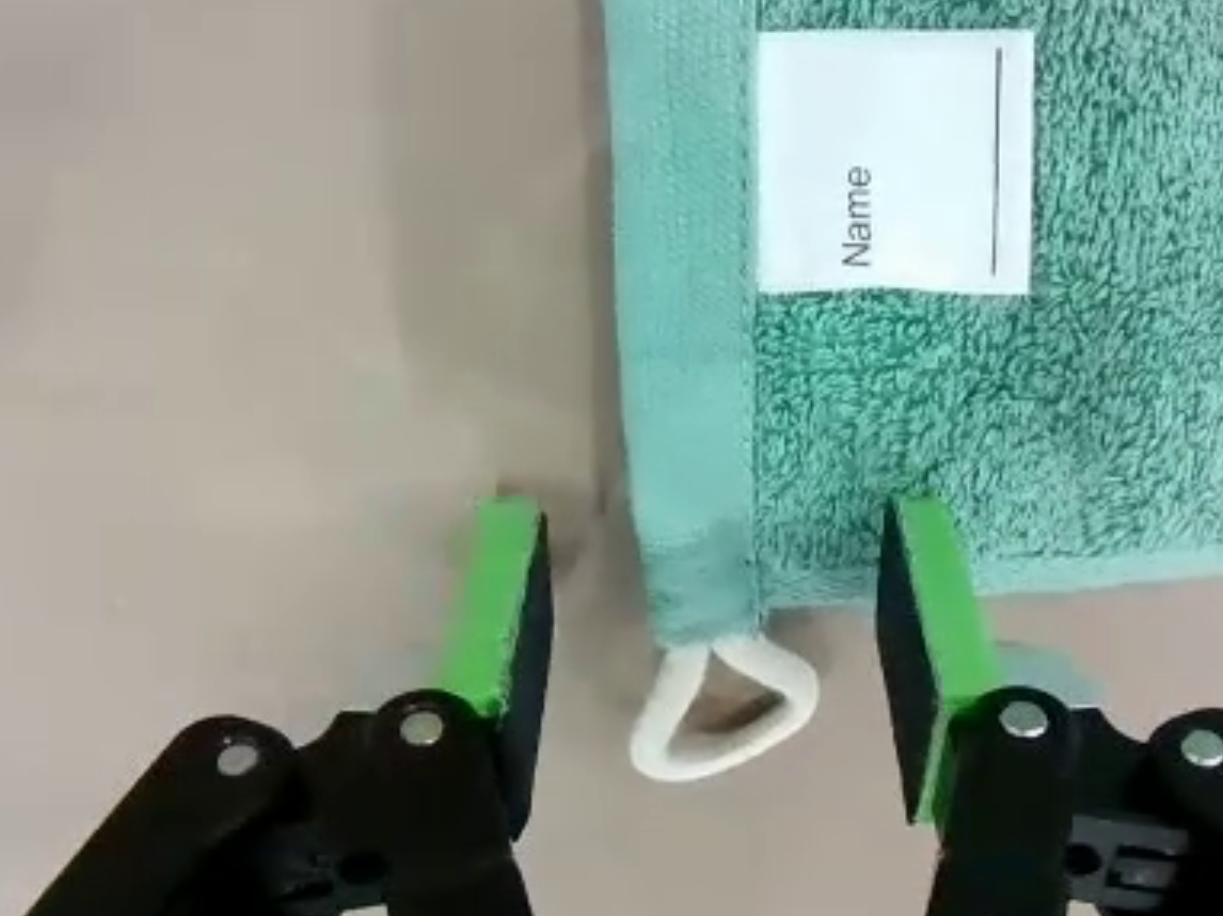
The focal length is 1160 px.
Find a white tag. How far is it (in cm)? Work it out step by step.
Position in the image: (894, 136)
Opposite edges: (760, 163), (1032, 163)
Size in pixels = 1032 - 760 = 272 px
True size: about 3.4 cm
Distance from the camera = focal length * true size / size in pixels = 1160 * 3.4 / 272 = 14.5 cm
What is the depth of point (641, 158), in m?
0.137
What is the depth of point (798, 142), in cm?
13.7
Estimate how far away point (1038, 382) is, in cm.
15.0
